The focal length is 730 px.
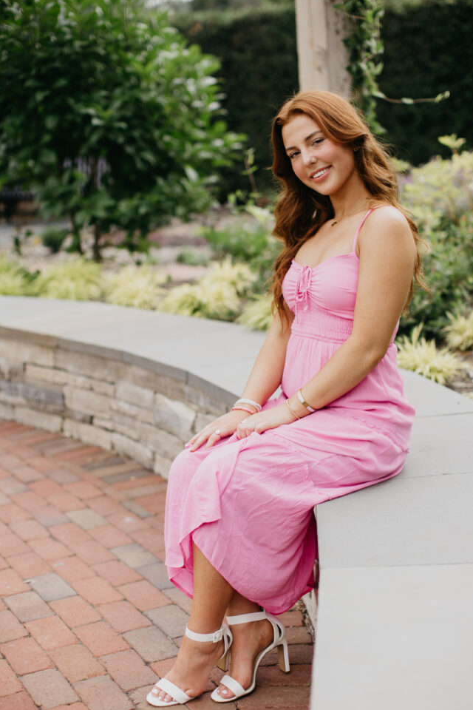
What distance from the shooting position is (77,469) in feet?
12.3

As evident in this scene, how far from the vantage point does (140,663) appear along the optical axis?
7.05ft

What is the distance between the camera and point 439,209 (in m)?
4.81

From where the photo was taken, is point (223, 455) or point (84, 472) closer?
point (223, 455)

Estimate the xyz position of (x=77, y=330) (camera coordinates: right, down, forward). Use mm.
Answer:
(-921, -144, 4229)

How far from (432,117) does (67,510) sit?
832 centimetres

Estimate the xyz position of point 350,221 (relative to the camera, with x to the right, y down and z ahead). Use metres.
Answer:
(0.33, -0.39, 2.11)

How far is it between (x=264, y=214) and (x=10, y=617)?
328 centimetres

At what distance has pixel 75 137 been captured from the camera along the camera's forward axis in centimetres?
547

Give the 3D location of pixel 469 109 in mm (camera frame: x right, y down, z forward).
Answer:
(3071, -3226, 9593)

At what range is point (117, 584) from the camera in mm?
2624

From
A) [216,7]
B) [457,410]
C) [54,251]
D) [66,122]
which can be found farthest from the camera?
[216,7]

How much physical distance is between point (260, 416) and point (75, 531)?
4.43ft

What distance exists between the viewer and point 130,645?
224 centimetres

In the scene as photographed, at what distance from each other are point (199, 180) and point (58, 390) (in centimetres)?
232

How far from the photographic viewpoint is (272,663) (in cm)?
214

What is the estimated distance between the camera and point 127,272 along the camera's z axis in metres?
5.71

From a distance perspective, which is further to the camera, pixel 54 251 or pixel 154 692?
pixel 54 251

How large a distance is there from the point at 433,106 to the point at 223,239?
498 cm

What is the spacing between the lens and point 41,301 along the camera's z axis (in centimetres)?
532

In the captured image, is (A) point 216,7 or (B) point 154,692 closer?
(B) point 154,692

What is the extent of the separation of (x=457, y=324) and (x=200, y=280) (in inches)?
77.2

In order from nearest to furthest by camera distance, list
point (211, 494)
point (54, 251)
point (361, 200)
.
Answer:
point (211, 494) → point (361, 200) → point (54, 251)
